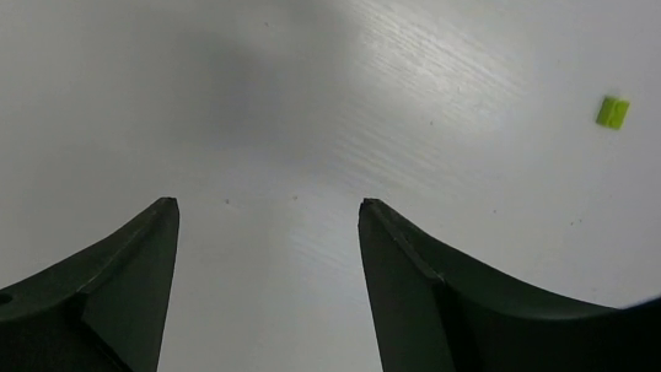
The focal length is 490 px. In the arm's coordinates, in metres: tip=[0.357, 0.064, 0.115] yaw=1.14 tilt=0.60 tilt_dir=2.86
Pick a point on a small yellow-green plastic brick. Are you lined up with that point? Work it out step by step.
Small yellow-green plastic brick: at (613, 112)
Spot straight below the gripper: (292, 113)
Gap right in the picture ≈ 0.174 m
Gap up in the picture ≈ 0.004 m
Picture right, in the arm's axes = (cos(yaw), sin(yaw)) = (cos(1.14), sin(1.14)) = (0.418, 0.909)
Picture up, in the arm's axes = (-sin(yaw), cos(yaw)) = (-0.909, 0.418)
Move = gap right × picture right + gap up × picture up = 0.174 × (0.418, 0.909) + 0.004 × (-0.909, 0.418) = (0.069, 0.160) m
Target = tip + move = (0.357, 0.064) + (0.069, 0.160) = (0.426, 0.224) m
Length of the move = √(0.069² + 0.160²) = 0.174 m
Lined up (within 0.02 m)? 0.174 ≥ 0.02, so no
